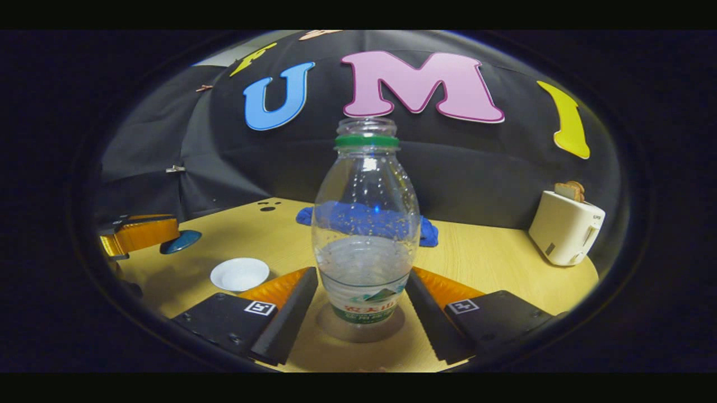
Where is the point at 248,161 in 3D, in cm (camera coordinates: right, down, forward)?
(-44.8, -24.6, 53.7)

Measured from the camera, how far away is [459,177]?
378mm

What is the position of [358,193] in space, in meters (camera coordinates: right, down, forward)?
(0.000, -0.013, 0.088)

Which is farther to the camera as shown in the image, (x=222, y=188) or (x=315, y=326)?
(x=222, y=188)

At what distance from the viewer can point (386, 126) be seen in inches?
3.36

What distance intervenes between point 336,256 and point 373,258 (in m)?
0.022

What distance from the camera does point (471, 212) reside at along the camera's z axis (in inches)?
16.56

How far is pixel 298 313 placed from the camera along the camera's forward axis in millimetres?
82

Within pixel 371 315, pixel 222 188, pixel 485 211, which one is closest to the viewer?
pixel 371 315

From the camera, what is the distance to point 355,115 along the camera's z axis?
1.207 ft

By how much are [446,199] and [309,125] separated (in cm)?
47.8

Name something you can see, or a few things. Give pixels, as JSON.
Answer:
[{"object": "coaster", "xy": [361, 330]}]

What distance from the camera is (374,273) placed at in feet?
0.311

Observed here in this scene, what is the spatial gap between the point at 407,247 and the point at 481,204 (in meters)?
0.444

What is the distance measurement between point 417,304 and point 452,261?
0.218 meters

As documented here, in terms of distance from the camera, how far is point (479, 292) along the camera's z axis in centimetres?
7.7

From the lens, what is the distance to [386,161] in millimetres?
91

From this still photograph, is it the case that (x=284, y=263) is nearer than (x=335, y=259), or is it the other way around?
(x=335, y=259)
